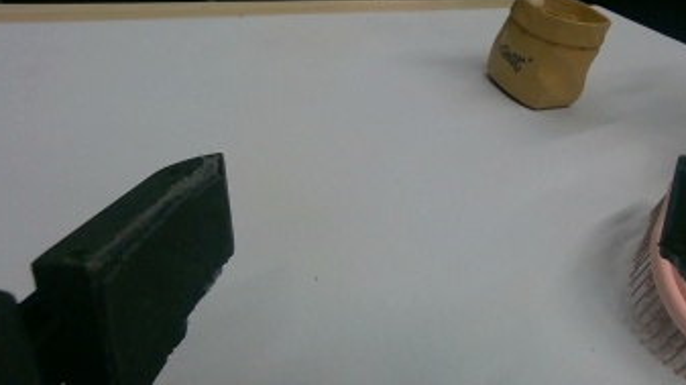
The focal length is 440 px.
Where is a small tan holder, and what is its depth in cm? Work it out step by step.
Location: (548, 39)
Edge pixels: (498, 31), (587, 68)
Apparent size = √((587 - 498)² + (68 - 31)²) = 96 px
Real size ≈ 7.7 cm
Depth = focal length × real size / apparent size = 440 × 7.7 / 96 = 35.3 cm
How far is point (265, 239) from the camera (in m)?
0.200
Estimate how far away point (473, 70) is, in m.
0.411
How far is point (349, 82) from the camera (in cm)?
34.2
